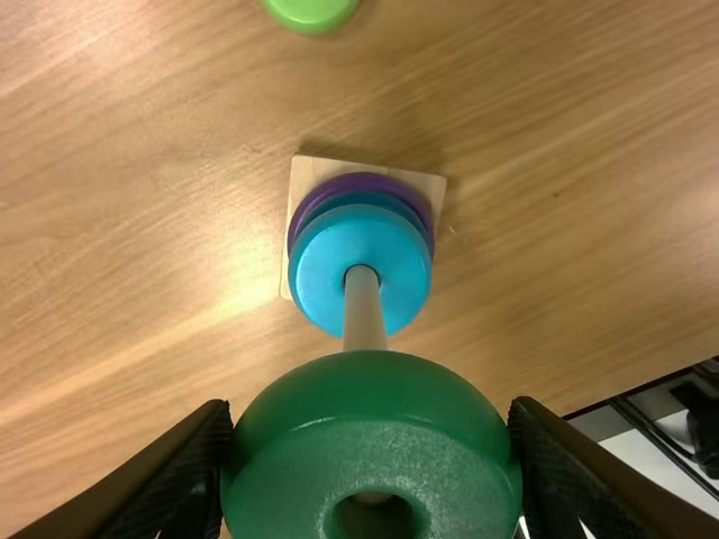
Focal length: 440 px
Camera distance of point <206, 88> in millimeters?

~234 mm.

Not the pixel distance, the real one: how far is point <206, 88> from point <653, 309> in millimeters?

~307 mm.

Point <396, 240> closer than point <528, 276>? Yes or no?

Yes.

